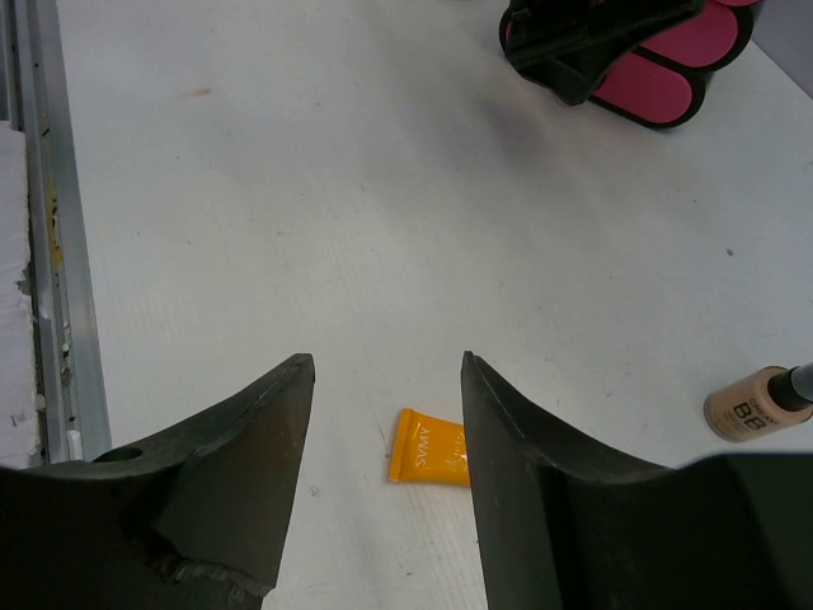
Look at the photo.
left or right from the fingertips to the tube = right
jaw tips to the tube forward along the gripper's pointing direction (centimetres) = 4.3
